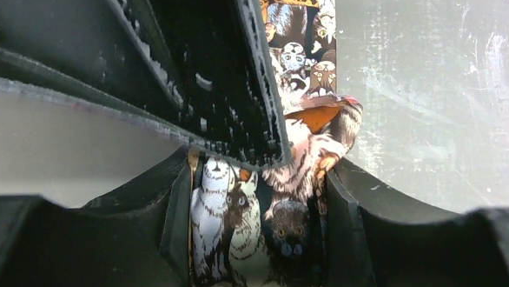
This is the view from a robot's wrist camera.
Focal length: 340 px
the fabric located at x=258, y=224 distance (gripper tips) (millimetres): 52
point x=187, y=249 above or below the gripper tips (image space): below
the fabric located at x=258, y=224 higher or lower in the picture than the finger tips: lower
